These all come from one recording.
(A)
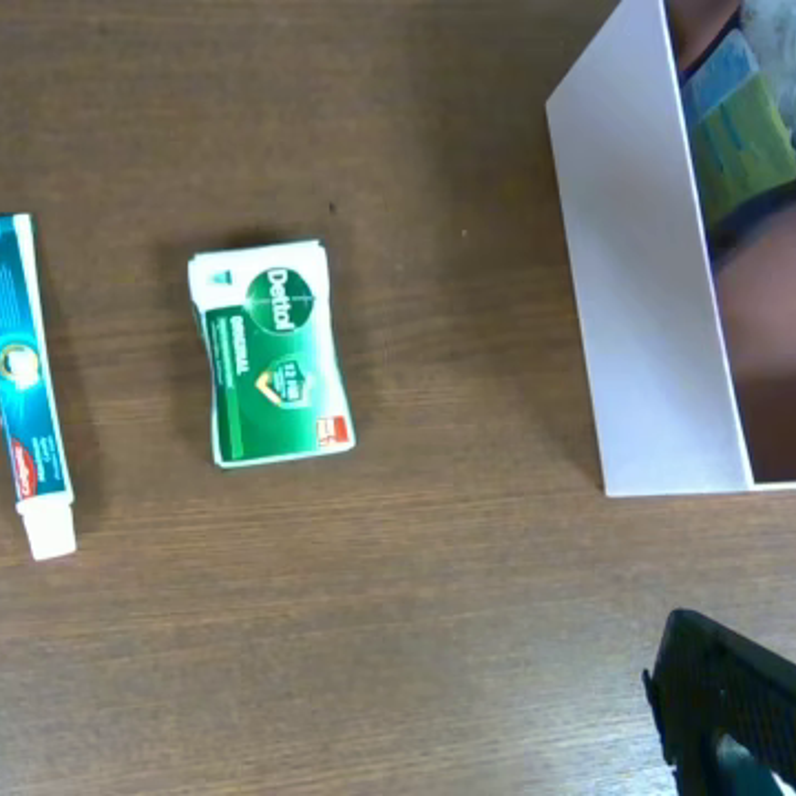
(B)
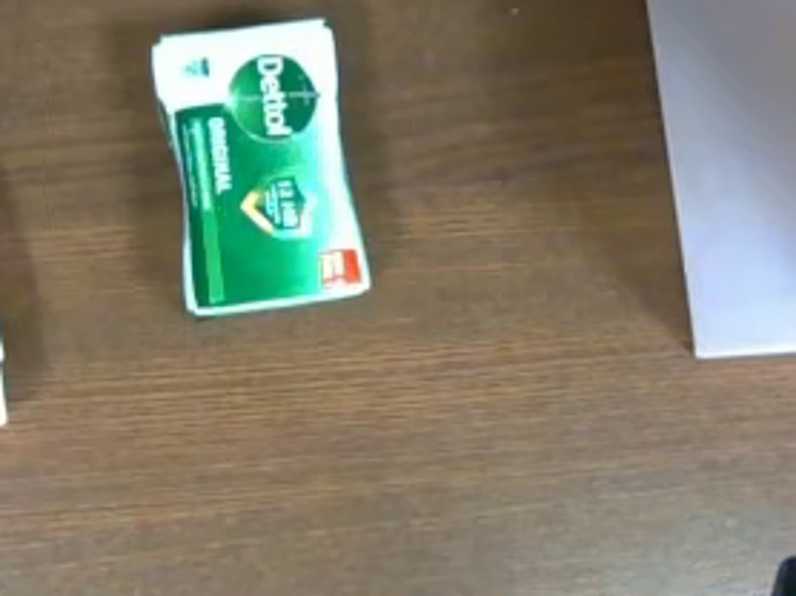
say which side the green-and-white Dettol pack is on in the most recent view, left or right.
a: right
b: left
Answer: b: left
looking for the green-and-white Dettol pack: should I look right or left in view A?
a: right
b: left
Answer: b: left
